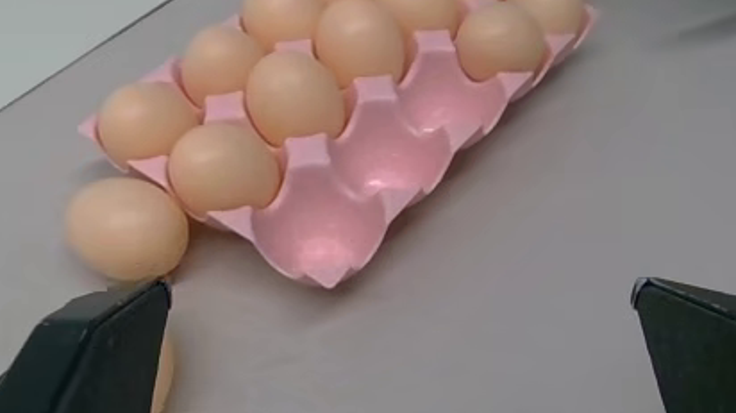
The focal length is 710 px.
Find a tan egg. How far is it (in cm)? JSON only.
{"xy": [127, 227], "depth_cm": 25.4}
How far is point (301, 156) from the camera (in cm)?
27.4
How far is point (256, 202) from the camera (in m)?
0.268
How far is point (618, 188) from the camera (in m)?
0.307
